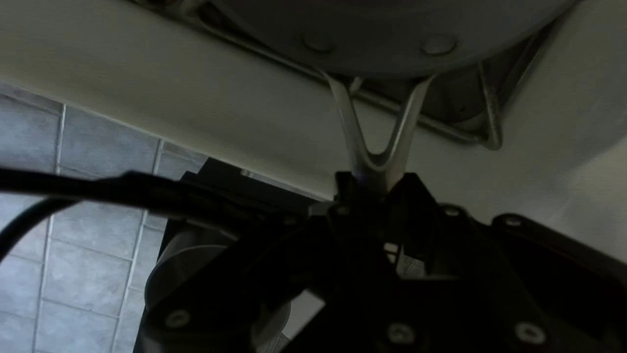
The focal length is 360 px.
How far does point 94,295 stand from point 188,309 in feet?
5.296

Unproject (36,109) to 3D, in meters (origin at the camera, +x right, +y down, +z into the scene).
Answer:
(-0.831, -0.205, 1.074)

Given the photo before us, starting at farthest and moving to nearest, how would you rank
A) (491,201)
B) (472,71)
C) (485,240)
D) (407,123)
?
1. (491,201)
2. (472,71)
3. (407,123)
4. (485,240)

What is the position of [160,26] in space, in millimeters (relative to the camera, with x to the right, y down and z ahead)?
(-93, -91, 216)

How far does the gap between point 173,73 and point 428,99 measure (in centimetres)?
17.2

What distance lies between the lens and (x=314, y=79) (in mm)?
234

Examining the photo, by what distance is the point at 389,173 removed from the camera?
0.164 metres

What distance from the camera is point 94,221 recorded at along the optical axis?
1257mm

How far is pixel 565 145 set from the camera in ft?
0.850

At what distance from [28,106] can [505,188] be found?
1.297 m

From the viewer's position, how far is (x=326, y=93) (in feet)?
0.777

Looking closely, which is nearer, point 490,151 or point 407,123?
point 407,123

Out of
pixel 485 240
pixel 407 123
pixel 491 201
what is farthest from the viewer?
pixel 491 201

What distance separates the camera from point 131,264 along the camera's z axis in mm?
1348

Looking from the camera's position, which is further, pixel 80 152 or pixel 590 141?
pixel 80 152

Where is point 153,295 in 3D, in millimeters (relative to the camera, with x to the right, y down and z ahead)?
(-187, 136, 415)

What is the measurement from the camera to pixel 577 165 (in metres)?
0.265

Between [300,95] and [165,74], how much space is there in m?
0.085

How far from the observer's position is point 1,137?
1.116 m

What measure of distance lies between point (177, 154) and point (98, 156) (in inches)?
9.77

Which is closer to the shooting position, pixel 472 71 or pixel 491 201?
pixel 472 71

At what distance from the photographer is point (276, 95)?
0.772ft

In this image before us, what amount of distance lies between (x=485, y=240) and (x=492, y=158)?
0.175m
